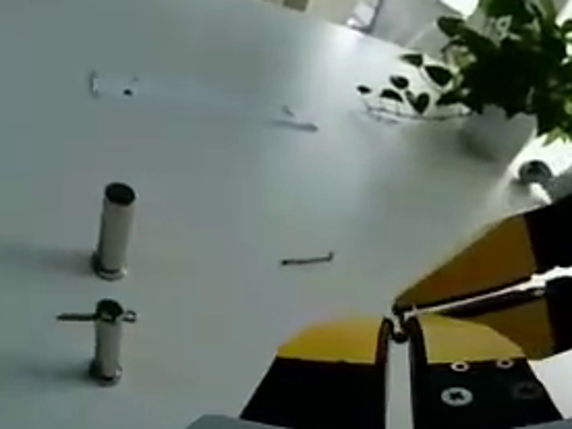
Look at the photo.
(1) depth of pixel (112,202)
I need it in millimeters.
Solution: 241
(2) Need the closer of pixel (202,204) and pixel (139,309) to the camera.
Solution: pixel (139,309)
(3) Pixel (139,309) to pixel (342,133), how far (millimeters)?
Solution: 418
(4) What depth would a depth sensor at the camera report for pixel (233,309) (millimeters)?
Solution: 302
